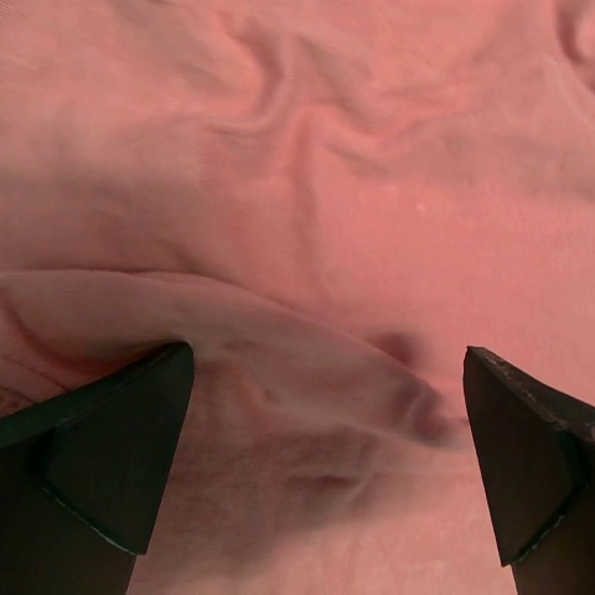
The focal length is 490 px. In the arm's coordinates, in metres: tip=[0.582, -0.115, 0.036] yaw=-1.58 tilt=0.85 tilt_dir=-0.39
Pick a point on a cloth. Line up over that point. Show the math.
Cloth: at (331, 192)
Going straight down, the gripper lands at: (319, 353)
Gap right in the image ~ 0.007 m
Gap up in the image ~ 0.051 m
Image right, in the arm's axes = (cos(yaw), sin(yaw)) = (cos(-1.58), sin(-1.58)) = (-0.009, -1.000)
Image up, in the arm's axes = (-sin(yaw), cos(yaw)) = (1.000, -0.009)
Move = gap right * image right + gap up * image up = 0.007 * (-0.009, -1.000) + 0.051 * (1.000, -0.009) = (0.051, -0.007) m
New position = tip + move = (0.582, -0.115) + (0.051, -0.007) = (0.633, -0.122) m
Distance to move = sqrt(0.051**2 + (-0.007)**2) = 0.051 m
Lined up already (within 0.02 m)? 0.051 >= 0.02, so no
